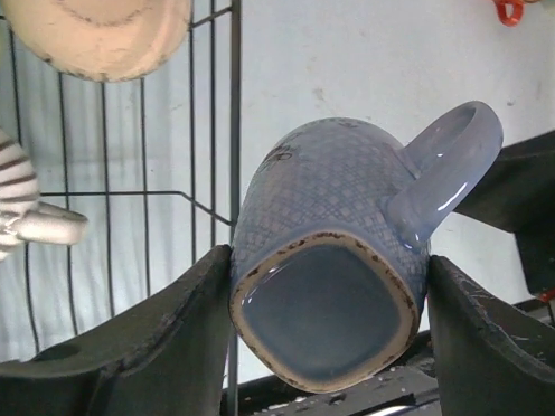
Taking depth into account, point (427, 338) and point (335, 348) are 18.0 inches apart.
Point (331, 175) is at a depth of 5.1 inches.
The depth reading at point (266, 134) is 16.8 inches.
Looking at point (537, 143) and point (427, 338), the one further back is point (427, 338).
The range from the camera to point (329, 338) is 4.9 inches.
